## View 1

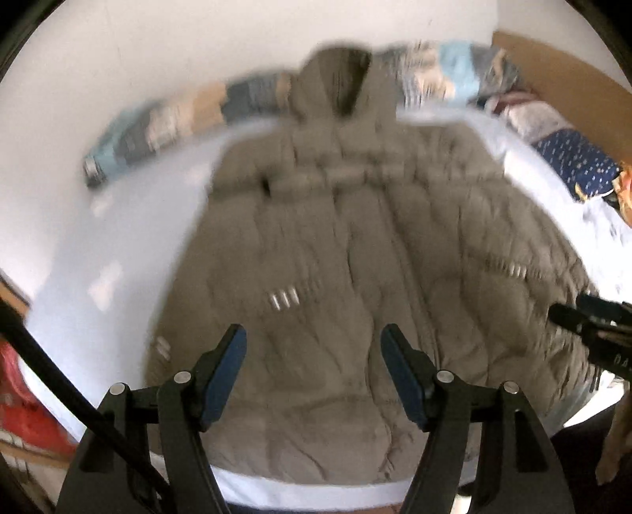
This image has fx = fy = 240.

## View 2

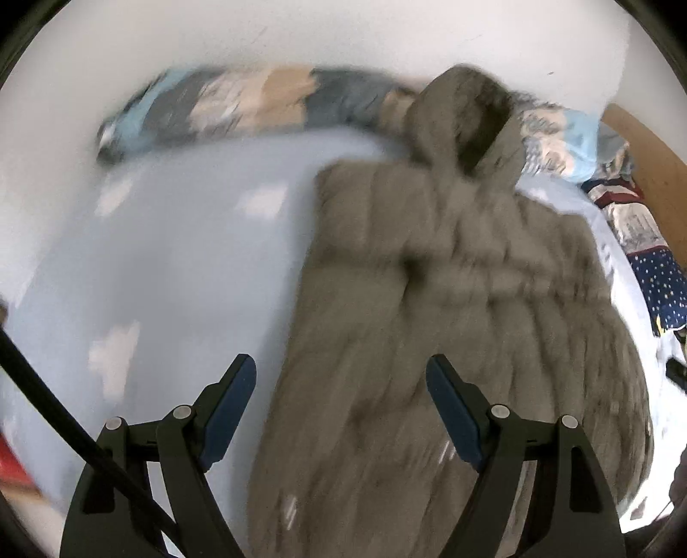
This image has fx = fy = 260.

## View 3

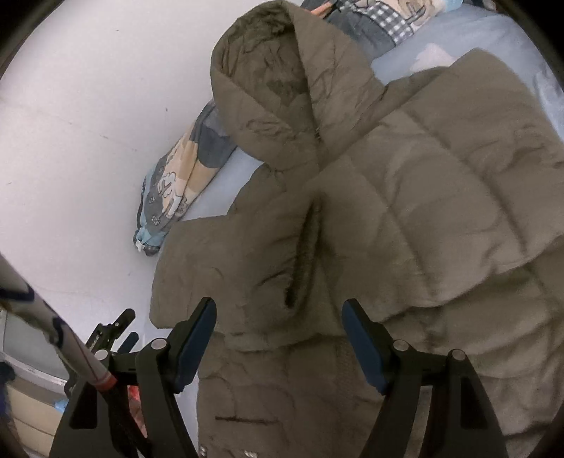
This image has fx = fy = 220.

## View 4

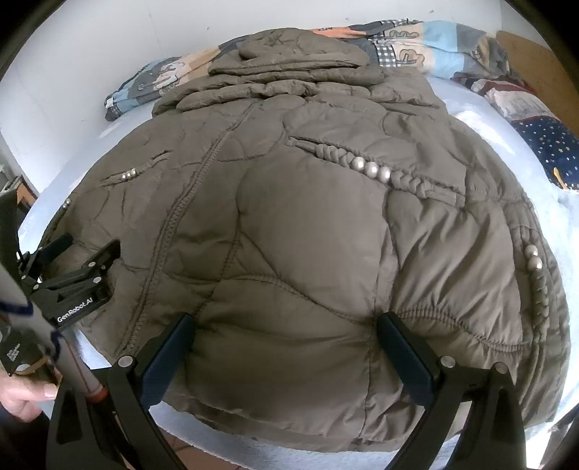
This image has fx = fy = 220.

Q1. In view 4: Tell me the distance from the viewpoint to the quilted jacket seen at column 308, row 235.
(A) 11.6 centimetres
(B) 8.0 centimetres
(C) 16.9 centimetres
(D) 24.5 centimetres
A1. (A) 11.6 centimetres

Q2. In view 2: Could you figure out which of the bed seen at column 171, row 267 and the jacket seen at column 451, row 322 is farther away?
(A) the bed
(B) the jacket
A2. (A) the bed

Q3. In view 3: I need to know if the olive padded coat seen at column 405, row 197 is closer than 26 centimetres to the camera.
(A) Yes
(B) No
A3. (A) Yes

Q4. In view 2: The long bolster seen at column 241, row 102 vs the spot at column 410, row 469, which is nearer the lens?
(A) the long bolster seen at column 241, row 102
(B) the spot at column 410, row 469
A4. (B) the spot at column 410, row 469

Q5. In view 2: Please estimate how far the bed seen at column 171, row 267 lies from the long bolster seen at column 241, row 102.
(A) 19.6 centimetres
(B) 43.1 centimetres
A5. (B) 43.1 centimetres

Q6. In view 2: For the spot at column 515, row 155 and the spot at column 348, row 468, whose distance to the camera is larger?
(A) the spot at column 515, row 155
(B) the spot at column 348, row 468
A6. (A) the spot at column 515, row 155

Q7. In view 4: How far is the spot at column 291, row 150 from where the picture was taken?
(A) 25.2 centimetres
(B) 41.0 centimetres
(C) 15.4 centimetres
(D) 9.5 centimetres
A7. (C) 15.4 centimetres

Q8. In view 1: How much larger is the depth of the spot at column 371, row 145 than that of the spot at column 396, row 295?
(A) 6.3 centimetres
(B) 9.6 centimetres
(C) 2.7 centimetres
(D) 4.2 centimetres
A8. (B) 9.6 centimetres

